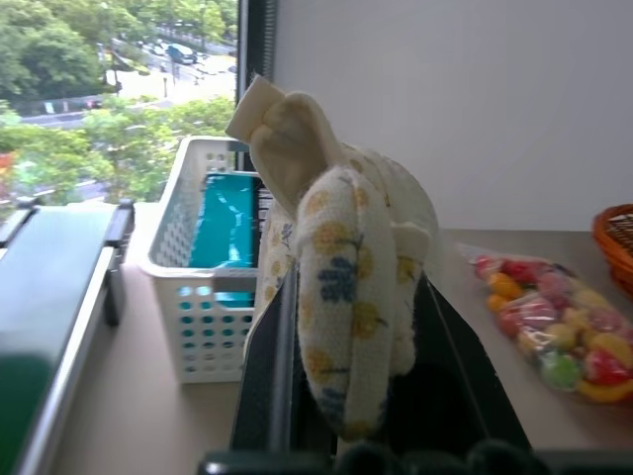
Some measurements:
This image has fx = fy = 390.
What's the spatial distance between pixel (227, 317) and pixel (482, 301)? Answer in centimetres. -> About 31.1cm.
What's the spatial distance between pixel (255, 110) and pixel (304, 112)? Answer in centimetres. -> About 1.2cm.
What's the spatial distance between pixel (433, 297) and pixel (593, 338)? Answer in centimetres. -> About 37.9cm.
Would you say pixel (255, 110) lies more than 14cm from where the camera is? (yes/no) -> No.
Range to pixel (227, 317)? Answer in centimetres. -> About 28.8cm.
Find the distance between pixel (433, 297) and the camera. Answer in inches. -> About 2.8in.
